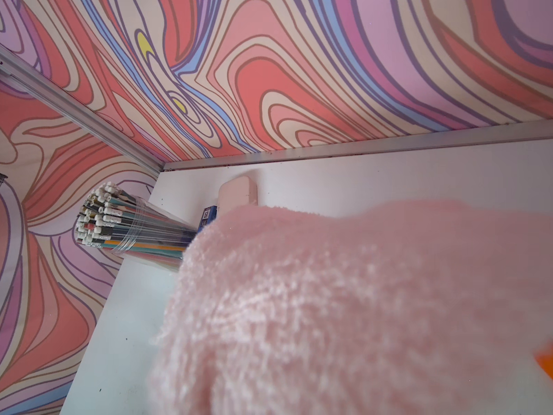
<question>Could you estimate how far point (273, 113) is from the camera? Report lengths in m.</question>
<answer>0.377 m</answer>
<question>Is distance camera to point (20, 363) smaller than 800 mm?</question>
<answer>yep</answer>
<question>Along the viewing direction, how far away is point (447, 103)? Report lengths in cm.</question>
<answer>29.5 cm</answer>
